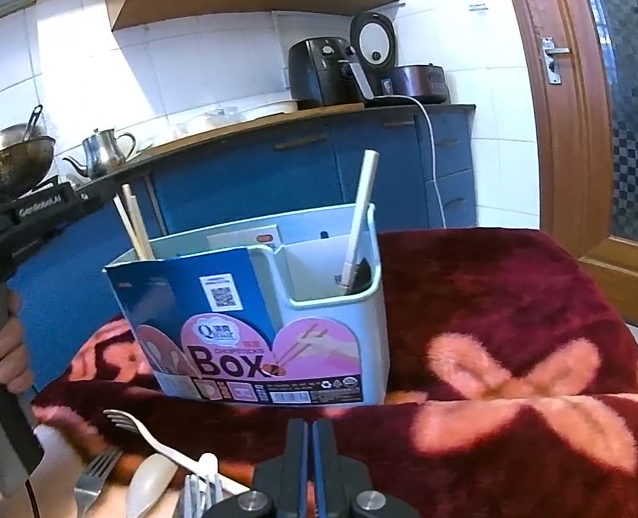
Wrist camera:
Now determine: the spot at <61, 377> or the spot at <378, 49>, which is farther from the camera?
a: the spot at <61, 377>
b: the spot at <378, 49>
b
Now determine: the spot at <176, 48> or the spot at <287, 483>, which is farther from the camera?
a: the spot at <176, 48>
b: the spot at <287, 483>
a
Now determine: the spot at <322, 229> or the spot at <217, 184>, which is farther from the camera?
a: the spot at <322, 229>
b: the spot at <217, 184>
b
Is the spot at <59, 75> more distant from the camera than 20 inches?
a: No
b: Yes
b
